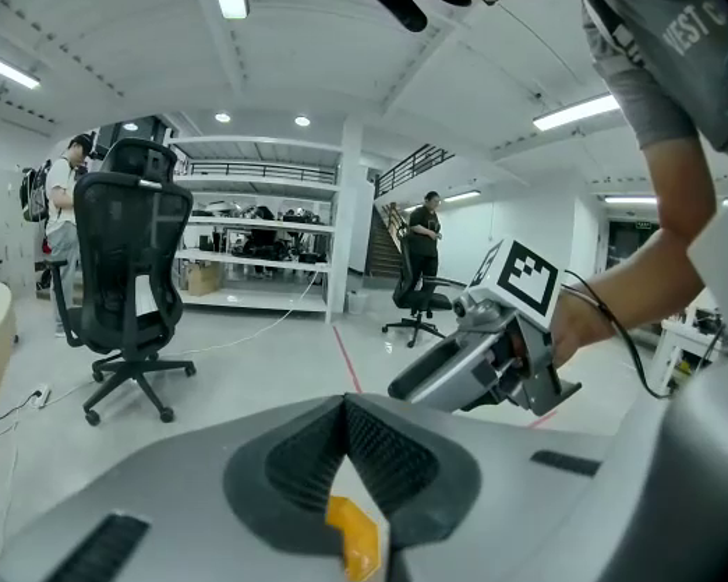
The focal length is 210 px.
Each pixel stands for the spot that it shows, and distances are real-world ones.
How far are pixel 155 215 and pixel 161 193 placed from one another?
0.094 metres

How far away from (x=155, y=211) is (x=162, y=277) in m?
0.305

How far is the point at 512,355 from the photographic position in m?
0.159

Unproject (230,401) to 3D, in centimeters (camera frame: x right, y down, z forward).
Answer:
(-70.9, 60.4, 94.0)

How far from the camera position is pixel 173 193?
62.7cm

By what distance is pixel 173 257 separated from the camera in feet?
2.520

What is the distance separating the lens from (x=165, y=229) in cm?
66.0

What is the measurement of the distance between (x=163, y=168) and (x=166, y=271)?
463 millimetres

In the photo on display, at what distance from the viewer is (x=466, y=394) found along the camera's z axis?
0.497 ft

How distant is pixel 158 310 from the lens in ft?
2.212

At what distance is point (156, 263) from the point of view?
66.9cm

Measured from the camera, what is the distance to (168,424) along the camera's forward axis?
0.637 metres

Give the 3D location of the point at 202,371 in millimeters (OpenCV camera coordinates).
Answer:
(-1035, 534, 1103)

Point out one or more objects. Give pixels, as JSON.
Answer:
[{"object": "yellow bin", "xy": [354, 536]}, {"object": "office chair", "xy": [129, 282]}]
